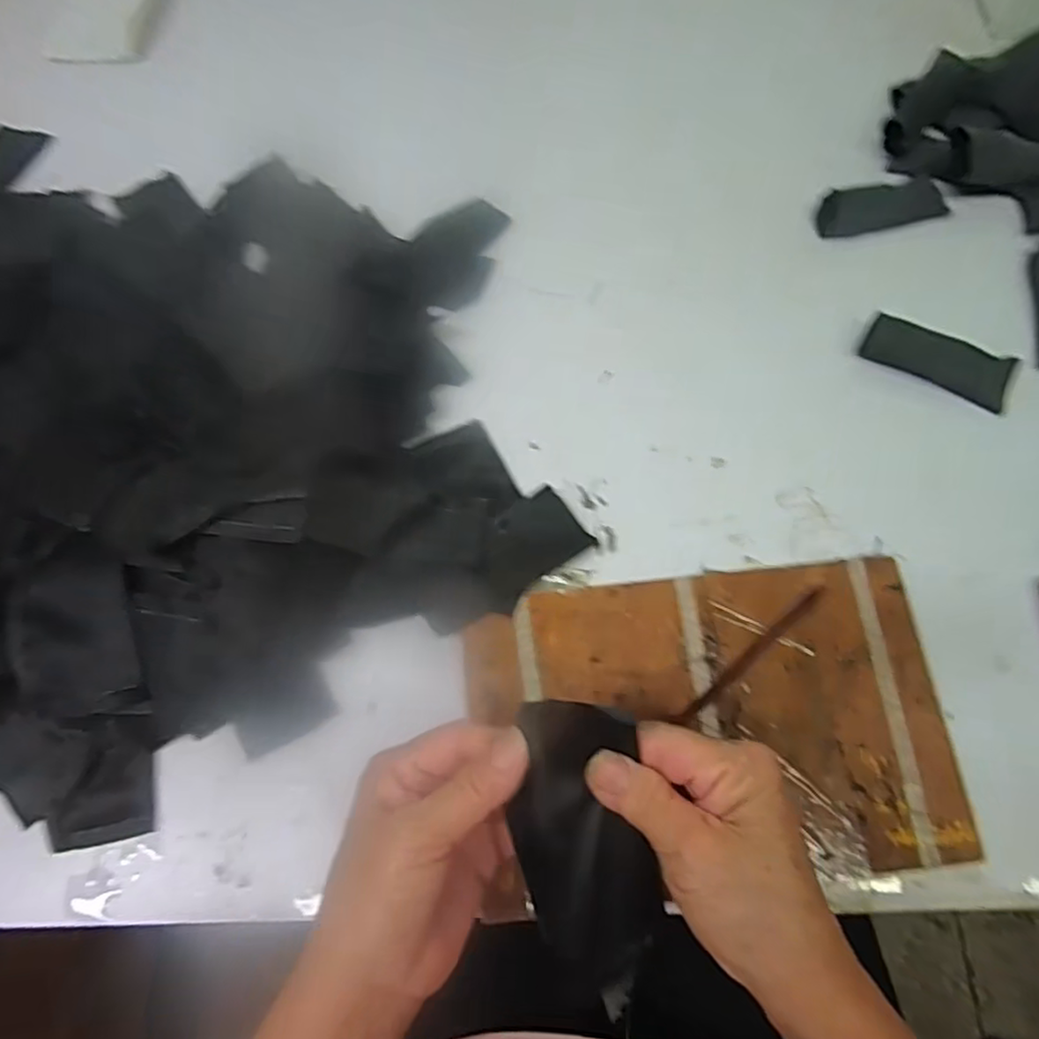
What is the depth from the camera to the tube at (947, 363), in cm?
46.4
